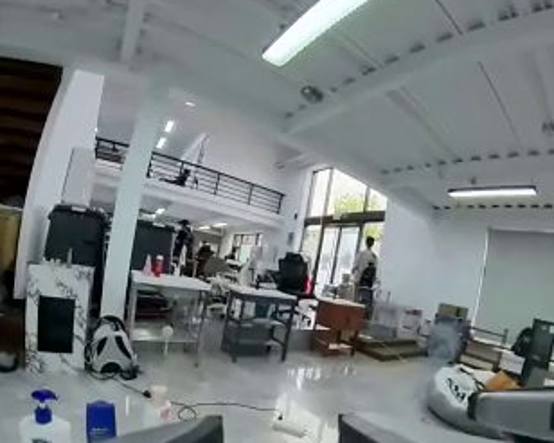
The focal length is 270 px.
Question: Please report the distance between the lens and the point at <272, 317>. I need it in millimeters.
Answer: Approximately 3334 mm.

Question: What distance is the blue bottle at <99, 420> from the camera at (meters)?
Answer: Estimated at 0.343 m.

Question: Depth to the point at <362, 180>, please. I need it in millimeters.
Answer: Around 4103 mm.

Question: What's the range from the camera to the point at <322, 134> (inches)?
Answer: That's 139.4 in.

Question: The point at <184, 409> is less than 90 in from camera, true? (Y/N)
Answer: Y

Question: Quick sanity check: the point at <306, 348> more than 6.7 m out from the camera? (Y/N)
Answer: N

